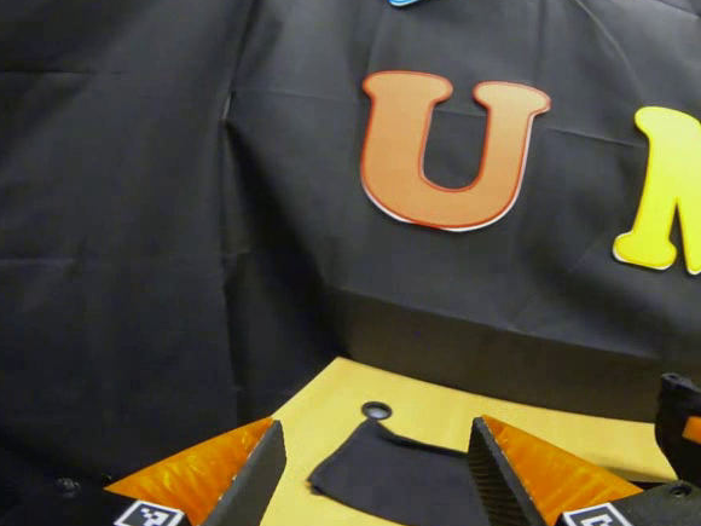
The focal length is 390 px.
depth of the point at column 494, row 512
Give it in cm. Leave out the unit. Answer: 9.4
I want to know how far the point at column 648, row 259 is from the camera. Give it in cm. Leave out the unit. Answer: 48.0
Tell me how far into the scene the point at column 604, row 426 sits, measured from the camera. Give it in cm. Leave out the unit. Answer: 54.6
